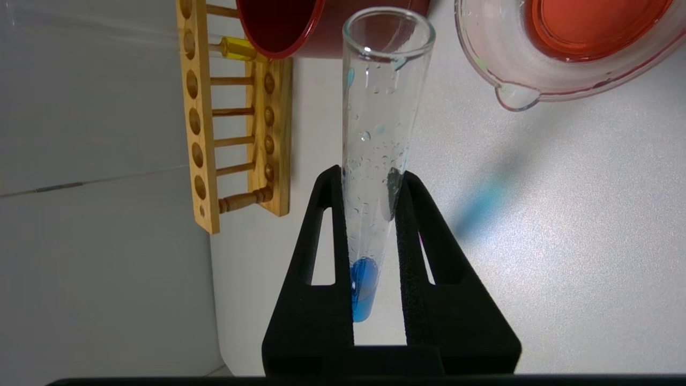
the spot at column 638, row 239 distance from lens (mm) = 157
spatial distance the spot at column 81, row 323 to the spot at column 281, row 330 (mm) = 557
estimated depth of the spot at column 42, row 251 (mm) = 423
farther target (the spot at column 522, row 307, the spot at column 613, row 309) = spot at column 522, row 307
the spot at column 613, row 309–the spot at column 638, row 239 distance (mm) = 38
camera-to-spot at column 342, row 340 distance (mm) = 70
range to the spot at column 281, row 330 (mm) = 72
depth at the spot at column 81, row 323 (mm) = 478
